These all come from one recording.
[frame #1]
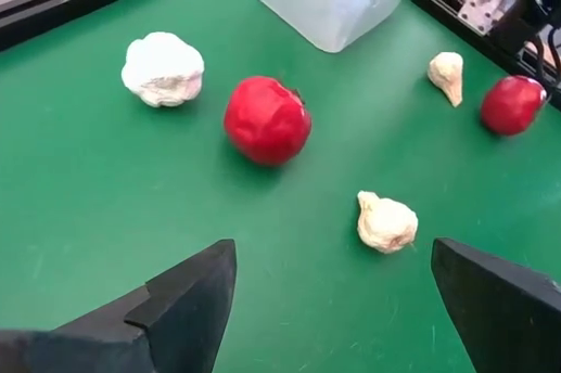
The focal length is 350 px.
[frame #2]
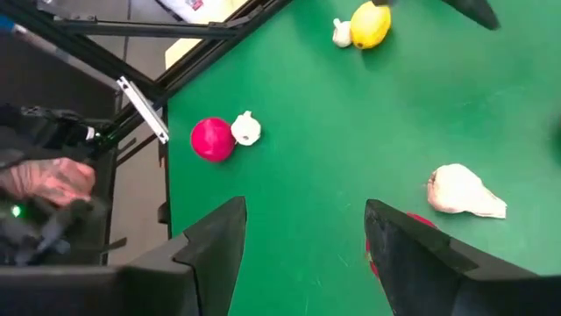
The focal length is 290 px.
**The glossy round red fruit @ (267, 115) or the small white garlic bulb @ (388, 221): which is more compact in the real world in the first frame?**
the small white garlic bulb

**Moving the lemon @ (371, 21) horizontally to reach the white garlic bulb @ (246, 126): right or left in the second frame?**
left

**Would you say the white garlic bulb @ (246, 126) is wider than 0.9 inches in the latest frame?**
yes

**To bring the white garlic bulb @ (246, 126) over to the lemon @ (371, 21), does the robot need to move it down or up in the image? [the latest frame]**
up

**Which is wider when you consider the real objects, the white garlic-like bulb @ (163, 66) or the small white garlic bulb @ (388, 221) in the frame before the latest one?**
the white garlic-like bulb

